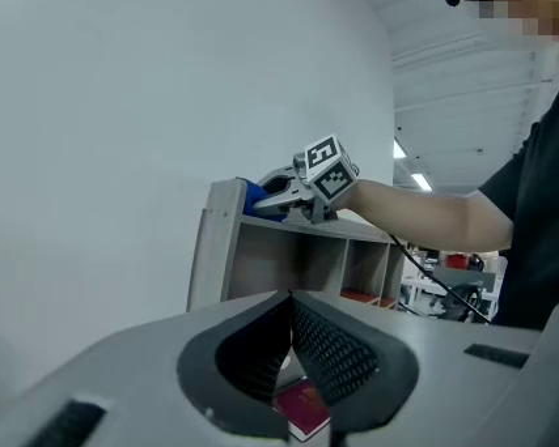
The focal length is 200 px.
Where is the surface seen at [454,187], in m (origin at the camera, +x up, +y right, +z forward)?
(0.771, 4.424, 3.903)

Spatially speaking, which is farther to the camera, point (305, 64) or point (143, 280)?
point (305, 64)

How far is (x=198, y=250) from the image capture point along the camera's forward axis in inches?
14.90

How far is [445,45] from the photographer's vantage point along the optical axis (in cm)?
92.1

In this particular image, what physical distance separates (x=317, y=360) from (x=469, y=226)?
376 mm

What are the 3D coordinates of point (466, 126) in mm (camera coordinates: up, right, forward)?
(1243, 2561, 1835)

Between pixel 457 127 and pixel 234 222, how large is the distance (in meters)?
3.282

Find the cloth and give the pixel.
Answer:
(250, 196)

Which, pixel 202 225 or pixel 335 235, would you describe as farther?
pixel 335 235

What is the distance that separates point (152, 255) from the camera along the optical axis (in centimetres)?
33.4

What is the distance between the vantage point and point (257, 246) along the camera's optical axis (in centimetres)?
47.8

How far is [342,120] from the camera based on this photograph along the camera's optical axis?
656mm

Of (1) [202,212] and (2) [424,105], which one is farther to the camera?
(2) [424,105]

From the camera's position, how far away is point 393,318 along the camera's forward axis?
0.082 metres

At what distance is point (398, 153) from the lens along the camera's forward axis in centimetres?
234.6

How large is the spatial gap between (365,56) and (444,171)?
4.009 m

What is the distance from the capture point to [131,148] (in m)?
0.285

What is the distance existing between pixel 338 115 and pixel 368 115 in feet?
0.919
